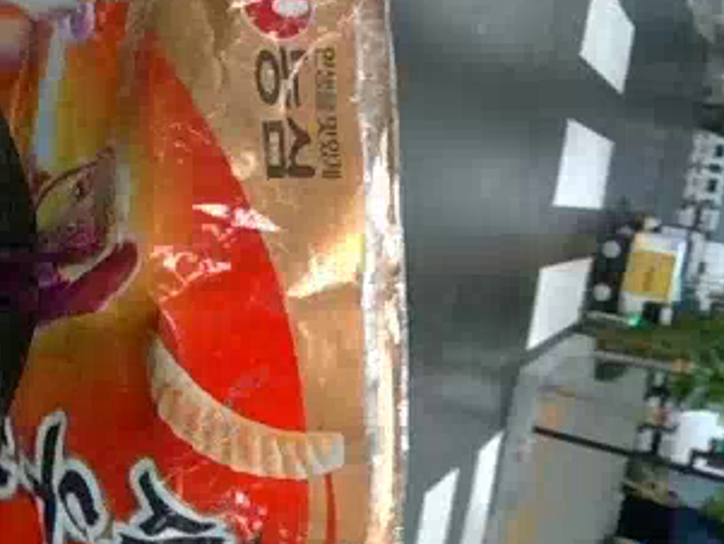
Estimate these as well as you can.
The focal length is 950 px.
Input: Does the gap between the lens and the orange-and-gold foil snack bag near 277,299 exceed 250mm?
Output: no
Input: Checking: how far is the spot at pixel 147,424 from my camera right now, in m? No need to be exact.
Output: 0.16
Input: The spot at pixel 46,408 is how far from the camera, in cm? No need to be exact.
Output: 17
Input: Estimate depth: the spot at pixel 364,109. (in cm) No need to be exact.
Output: 17
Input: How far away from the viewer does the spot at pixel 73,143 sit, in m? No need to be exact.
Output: 0.17
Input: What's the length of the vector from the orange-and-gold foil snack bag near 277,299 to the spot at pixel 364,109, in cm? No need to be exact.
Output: 4
